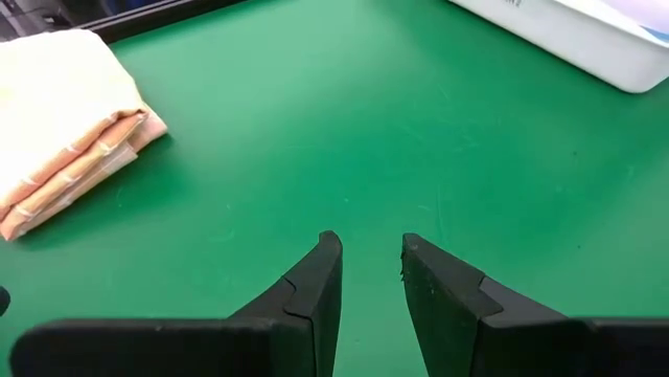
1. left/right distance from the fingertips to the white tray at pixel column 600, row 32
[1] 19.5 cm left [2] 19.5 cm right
[2]
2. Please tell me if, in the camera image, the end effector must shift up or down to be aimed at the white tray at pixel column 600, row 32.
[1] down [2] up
[2]
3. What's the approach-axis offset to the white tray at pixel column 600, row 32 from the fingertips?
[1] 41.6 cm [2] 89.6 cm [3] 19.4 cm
[3]
